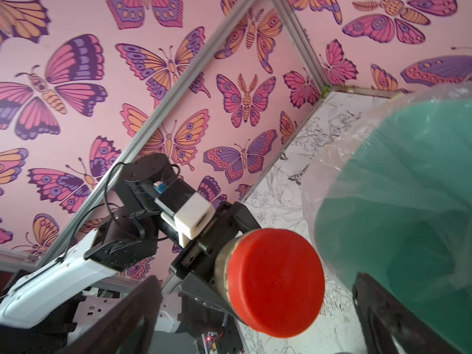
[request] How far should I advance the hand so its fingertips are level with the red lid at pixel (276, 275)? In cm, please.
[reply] approximately 3.0 cm
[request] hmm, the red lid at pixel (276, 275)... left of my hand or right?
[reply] right
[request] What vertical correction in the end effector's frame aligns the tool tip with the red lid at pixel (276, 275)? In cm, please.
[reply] down by 3.1 cm
